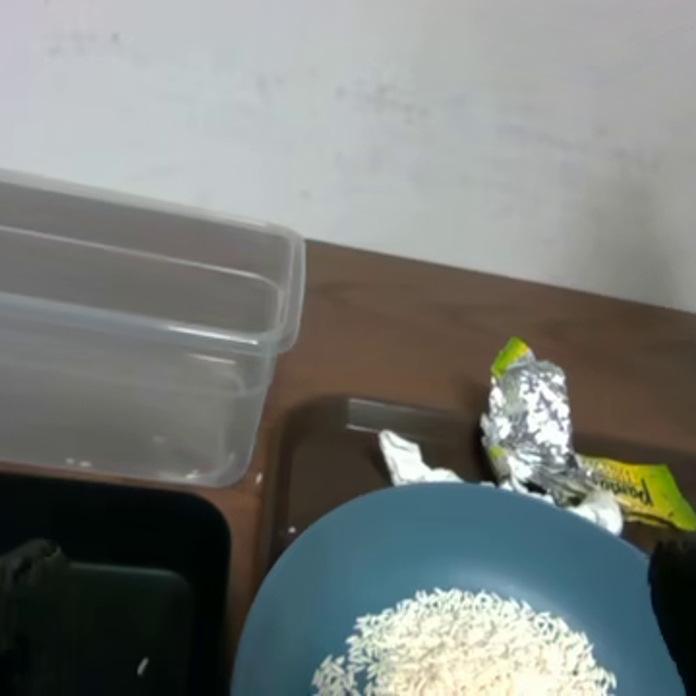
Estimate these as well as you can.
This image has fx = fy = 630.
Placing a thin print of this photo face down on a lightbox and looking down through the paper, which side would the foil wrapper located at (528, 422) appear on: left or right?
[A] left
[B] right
[A] left

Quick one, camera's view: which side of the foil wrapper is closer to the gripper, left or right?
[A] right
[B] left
[B] left

